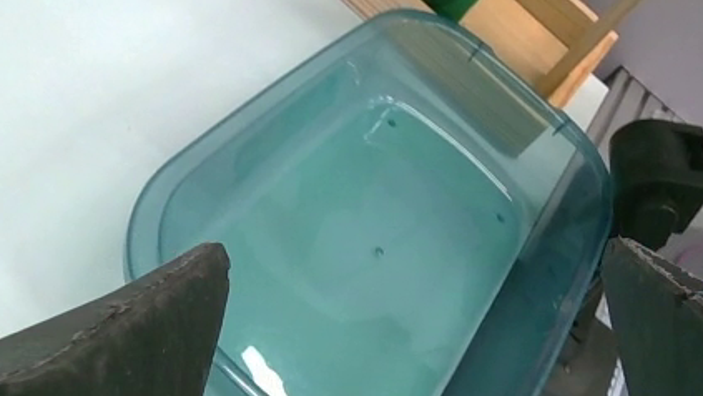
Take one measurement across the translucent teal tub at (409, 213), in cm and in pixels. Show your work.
Actual span ≈ 25.0 cm
Edge pixels: (224, 119), (537, 395)
Span in the image = √((537 - 224)² + (395 - 119)²) = 417 px
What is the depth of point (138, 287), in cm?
11.3
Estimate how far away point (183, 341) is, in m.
0.122
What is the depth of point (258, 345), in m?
0.412
